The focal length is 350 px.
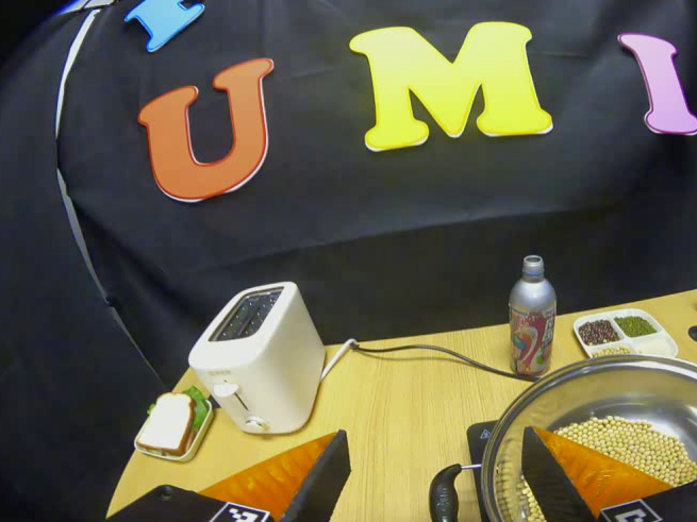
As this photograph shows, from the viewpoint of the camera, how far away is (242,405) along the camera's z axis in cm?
38.9

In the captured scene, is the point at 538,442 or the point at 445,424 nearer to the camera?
the point at 538,442

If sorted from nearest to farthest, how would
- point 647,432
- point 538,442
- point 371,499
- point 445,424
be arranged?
point 538,442 < point 647,432 < point 371,499 < point 445,424

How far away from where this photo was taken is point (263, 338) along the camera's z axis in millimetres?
394

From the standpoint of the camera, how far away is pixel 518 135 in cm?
50.4

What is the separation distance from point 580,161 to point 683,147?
271mm

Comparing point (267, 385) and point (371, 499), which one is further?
point (267, 385)

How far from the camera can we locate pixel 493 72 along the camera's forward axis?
0.472 metres

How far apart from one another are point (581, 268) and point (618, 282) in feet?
0.379

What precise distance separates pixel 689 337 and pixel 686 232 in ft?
1.126

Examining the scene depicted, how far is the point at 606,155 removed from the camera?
483 millimetres

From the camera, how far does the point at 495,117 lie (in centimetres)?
50.1

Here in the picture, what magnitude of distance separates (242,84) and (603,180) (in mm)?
707

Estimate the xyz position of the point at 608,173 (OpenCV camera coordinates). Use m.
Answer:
(0.475, -0.211, 0.492)

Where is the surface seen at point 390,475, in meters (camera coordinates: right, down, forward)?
(0.030, 0.268, 0.306)

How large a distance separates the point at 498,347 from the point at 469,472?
236mm

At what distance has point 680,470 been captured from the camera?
12.6 centimetres

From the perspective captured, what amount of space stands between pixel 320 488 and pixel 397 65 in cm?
62.1

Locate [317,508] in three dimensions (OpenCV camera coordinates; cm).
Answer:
(-1.8, 9.1, 8.6)

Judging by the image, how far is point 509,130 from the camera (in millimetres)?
505

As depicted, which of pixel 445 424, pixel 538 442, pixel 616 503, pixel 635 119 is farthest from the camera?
pixel 635 119

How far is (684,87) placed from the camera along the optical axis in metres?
0.351

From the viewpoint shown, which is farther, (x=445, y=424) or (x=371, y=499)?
(x=445, y=424)
